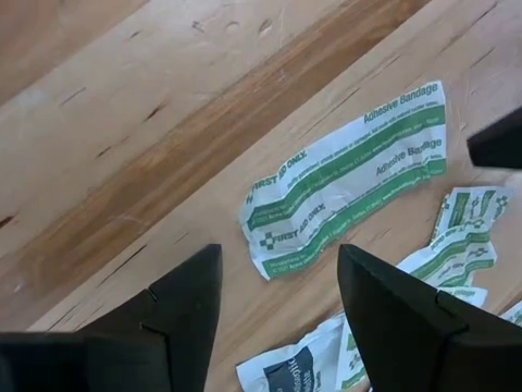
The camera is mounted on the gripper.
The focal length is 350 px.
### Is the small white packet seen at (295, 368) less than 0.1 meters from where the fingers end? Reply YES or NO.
YES

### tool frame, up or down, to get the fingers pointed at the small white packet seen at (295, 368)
down

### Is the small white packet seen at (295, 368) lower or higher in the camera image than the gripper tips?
lower

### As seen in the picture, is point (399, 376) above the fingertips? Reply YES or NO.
NO

